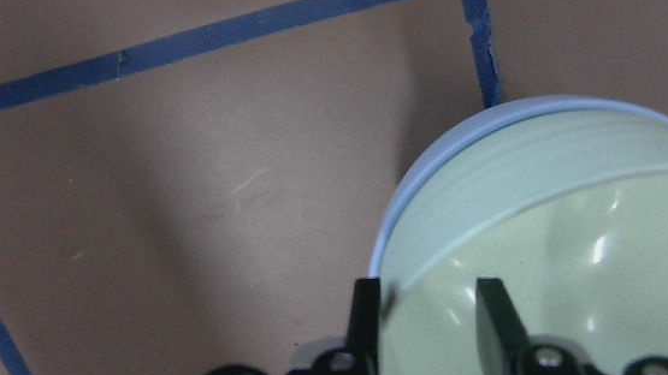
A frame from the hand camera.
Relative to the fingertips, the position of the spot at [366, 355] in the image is lower.
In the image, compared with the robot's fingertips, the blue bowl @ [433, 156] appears higher.
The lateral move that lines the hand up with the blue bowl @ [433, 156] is 4 millimeters to the right.
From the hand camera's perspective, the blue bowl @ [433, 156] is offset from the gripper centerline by 39 millimeters up.
